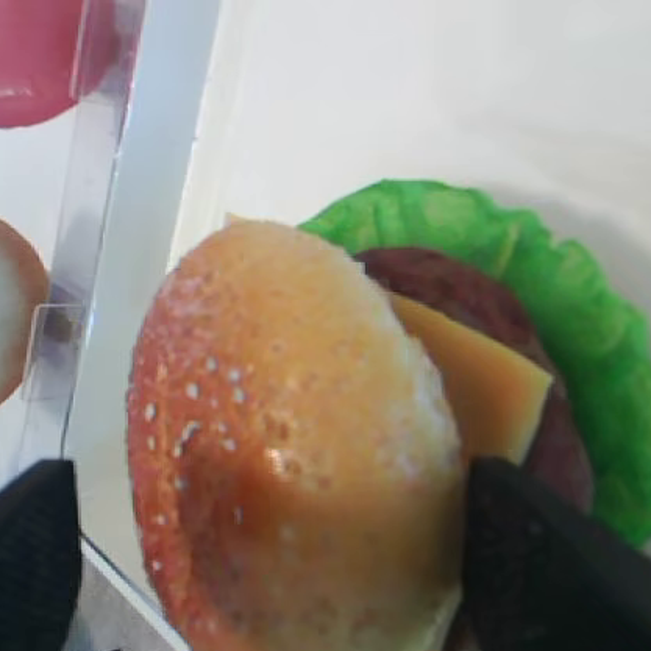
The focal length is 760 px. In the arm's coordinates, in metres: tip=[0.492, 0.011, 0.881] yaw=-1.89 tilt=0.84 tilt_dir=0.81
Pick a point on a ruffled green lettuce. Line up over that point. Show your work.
Ruffled green lettuce: at (597, 336)
Going straight down, the gripper lands at: (270, 506)
Error right in the image ~ 0.025 m
Error up in the image ~ 0.027 m
Image right, in the arm's axes = (cos(yaw), sin(yaw)) = (cos(-1.89), sin(-1.89)) = (-0.314, -0.949)
Image up, in the arm's axes = (-sin(yaw), cos(yaw)) = (0.949, -0.314)
Move = error right * image right + error up * image up = 0.025 * (-0.314, -0.949) + 0.027 * (0.949, -0.314) = (0.018, -0.032) m
Target = tip + move = (0.492, 0.011) + (0.018, -0.032) = (0.510, -0.021) m
Distance to move = sqrt(0.018**2 + (-0.032)**2) = 0.037 m
Lined up to begin with (within 0.02 m)? 0.037 >= 0.02, so no
